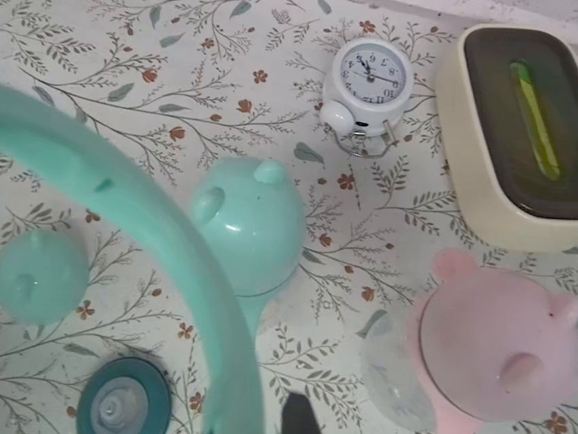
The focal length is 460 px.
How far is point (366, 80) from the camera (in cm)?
45.9
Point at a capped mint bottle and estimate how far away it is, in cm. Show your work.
Location: (245, 230)
Edge pixels: (219, 159), (286, 282)
Span in pixels = √((286 - 219)² + (282 - 159)²) = 140 px
True span ≈ 7.4 cm
Distance from the camera = focal length × true span / span in pixels = 460 × 7.4 / 140 = 24.3 cm
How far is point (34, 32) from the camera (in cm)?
50.8
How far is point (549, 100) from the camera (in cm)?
42.1
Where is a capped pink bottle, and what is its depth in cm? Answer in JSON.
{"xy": [496, 335], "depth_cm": 21.2}
